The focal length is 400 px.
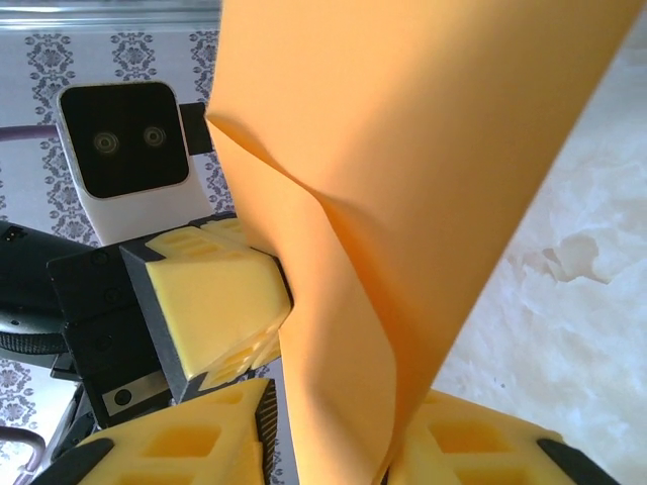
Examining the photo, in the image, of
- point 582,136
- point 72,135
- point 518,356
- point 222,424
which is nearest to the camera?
point 222,424

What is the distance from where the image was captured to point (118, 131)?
0.153m

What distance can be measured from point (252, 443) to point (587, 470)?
53 millimetres

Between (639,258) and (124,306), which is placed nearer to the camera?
(124,306)

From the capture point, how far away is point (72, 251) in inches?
8.42

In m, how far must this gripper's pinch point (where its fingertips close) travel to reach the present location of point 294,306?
0.022

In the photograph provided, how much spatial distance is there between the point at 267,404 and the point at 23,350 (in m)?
0.203

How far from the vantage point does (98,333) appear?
0.147 metres

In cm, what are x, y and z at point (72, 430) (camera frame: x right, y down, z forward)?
(-15.2, 11.2, 23.8)

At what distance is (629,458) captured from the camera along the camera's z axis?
0.668ft

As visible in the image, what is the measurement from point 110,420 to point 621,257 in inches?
9.44

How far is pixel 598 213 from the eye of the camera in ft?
0.666

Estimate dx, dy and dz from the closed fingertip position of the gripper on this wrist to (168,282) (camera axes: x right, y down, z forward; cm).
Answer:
(-4.2, -2.6, 1.3)

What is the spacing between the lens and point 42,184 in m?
0.655

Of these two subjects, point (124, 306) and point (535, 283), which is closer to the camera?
point (124, 306)

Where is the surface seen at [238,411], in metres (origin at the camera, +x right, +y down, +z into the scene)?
(-0.016, 0.030, 0.073)

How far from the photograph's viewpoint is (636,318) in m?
0.190

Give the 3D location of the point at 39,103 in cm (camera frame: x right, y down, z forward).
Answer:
(-48.7, -24.6, 67.5)

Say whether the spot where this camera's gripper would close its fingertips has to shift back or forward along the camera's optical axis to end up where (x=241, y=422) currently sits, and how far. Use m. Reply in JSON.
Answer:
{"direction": "back", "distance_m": 0.025}

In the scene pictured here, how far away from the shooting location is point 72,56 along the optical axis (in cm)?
68.6

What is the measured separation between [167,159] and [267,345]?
0.093 m

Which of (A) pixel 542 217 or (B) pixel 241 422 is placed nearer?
(B) pixel 241 422

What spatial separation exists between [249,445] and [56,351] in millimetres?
208

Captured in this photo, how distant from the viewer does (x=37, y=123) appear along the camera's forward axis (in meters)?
0.672

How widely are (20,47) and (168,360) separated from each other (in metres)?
0.808

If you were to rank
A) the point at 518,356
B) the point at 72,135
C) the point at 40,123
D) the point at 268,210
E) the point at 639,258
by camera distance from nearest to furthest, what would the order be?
the point at 268,210
the point at 72,135
the point at 639,258
the point at 518,356
the point at 40,123

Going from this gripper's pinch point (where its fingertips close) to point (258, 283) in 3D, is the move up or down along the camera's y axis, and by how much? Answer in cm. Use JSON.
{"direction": "up", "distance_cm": 2.6}
